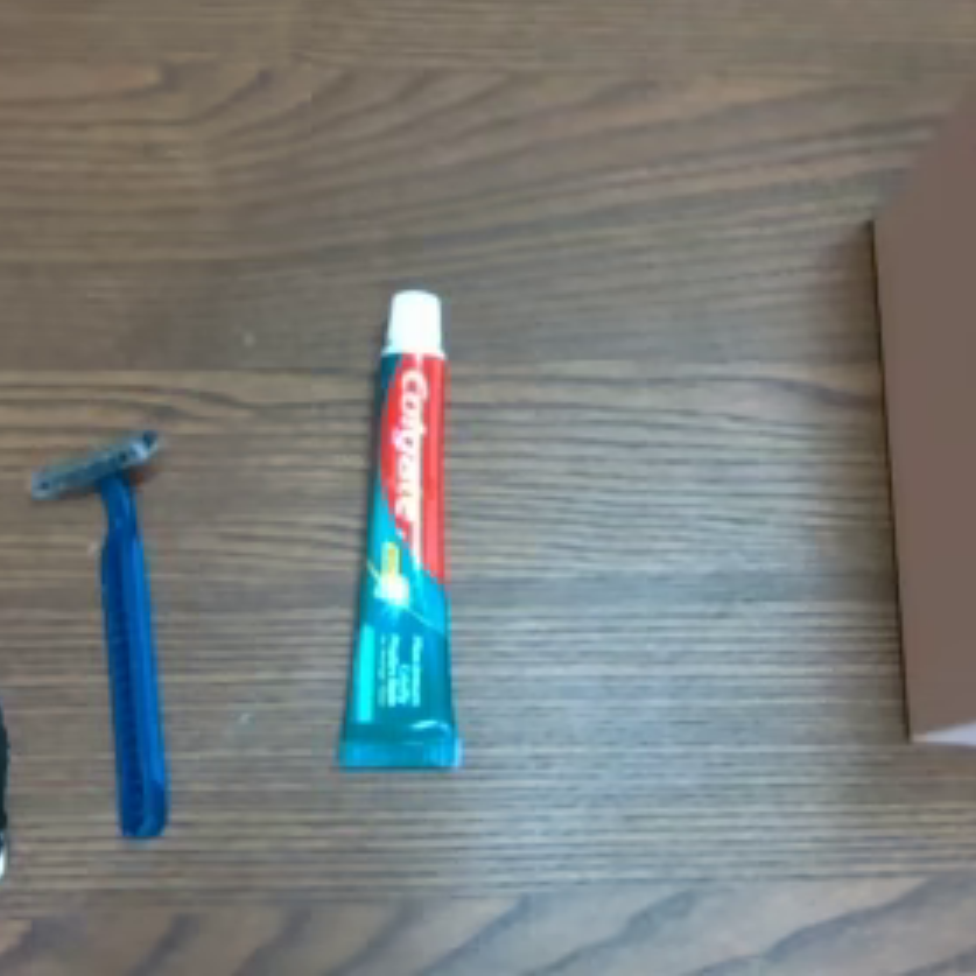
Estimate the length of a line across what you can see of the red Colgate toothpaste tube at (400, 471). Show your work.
Real span: about 14.3 cm
Endpoints: (400, 295), (400, 767)
Apparent span = 767 - 295 = 472 px
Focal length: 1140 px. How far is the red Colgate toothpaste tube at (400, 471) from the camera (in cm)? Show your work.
Distance from the camera = focal length * real span / apparent span = 1140 * 14.3 / 472 = 34.5 cm
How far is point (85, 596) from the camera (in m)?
0.339
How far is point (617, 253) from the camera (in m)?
0.403
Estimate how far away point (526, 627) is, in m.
0.348
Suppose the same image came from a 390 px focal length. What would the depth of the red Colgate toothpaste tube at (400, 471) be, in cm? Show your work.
Distance from the camera = focal length * real span / apparent span = 390 * 14.3 / 472 = 11.8 cm
